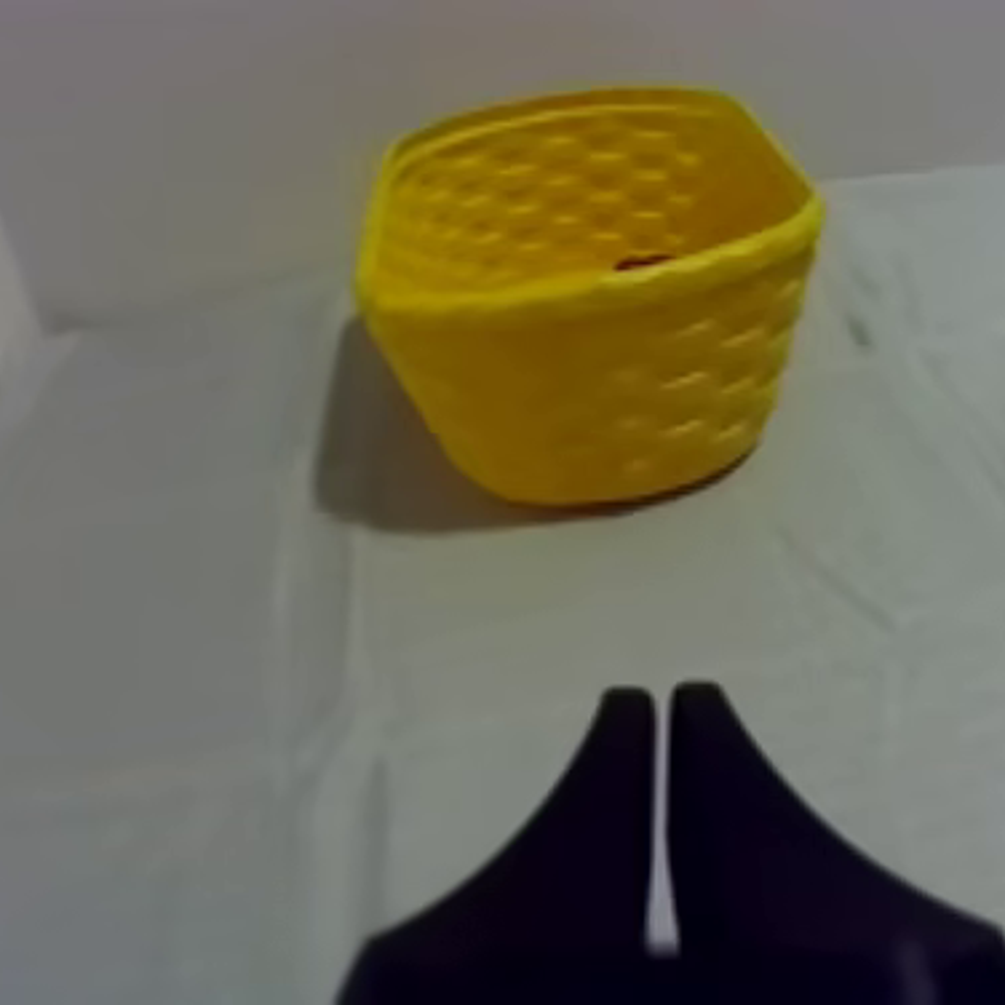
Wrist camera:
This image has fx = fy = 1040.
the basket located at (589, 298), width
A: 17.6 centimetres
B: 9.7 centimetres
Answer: A
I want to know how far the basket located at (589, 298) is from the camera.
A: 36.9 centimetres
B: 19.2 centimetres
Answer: A
